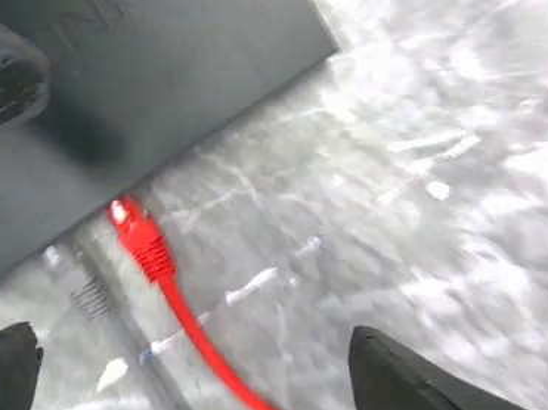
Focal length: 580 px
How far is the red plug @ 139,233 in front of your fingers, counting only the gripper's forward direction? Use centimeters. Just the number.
5.6
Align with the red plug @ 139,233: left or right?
left
